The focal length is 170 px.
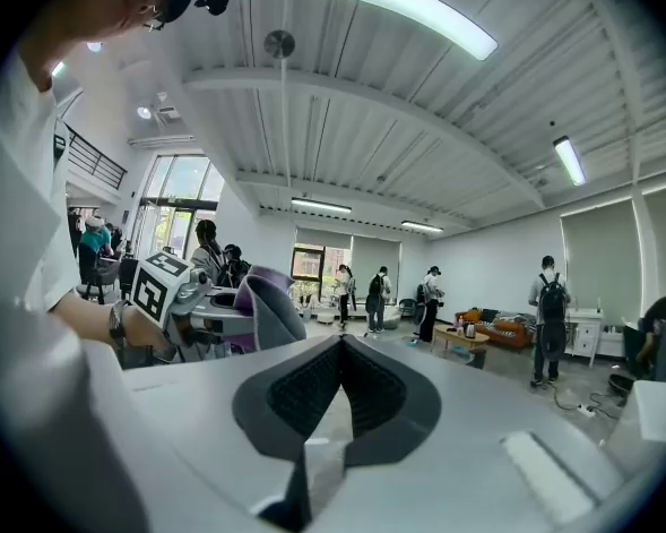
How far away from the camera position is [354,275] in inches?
206.66

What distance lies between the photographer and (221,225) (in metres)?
4.471

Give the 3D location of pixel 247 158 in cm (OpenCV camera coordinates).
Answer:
(-144.3, -173.6, 234.7)

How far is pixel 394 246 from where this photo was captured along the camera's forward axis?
5374 millimetres

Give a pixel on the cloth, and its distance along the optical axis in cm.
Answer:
(266,308), 22.3 cm

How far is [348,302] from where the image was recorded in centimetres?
470.1

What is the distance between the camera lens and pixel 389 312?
4293 millimetres

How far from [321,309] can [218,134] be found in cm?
443.1

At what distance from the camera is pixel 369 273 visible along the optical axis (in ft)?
17.346

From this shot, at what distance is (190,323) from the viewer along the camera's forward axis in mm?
194

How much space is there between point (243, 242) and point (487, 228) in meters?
6.632

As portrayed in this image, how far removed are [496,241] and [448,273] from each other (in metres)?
1.716

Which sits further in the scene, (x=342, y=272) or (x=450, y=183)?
(x=342, y=272)

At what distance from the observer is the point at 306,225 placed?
4.933 meters

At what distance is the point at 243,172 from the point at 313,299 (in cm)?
372.2

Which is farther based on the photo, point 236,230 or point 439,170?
point 236,230

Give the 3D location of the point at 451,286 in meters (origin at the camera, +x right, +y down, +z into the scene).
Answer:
(3.481, 0.654, 4.378)
